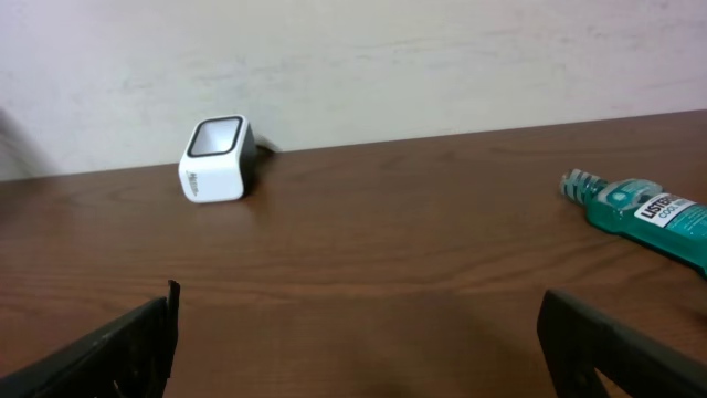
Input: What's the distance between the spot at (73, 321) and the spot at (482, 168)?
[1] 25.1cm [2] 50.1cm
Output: [2]
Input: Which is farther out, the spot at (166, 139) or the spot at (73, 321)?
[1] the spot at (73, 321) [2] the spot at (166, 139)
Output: [2]
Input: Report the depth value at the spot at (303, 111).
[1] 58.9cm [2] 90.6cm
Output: [1]
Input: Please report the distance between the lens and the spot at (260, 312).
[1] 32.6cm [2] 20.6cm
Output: [1]
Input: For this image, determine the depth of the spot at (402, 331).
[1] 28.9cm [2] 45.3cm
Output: [1]
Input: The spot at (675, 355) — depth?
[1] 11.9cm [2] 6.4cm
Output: [2]
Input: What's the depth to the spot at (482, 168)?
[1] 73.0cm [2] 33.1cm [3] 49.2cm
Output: [3]
